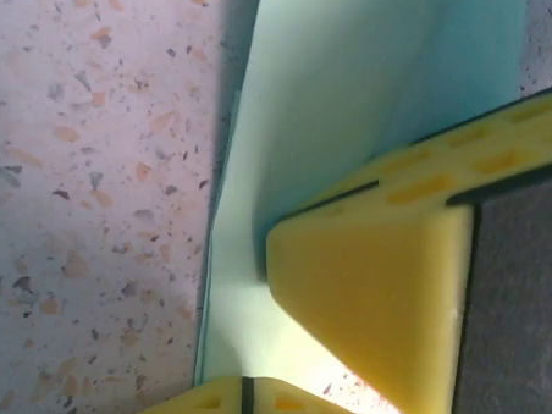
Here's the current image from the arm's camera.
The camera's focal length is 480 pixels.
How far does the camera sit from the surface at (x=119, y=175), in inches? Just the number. 2.9
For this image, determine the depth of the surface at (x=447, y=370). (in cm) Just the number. 6.7
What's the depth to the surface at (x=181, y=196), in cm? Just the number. 8.1
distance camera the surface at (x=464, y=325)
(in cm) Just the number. 6.5
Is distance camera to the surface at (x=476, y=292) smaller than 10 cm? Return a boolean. true
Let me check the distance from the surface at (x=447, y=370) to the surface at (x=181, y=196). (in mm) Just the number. 49
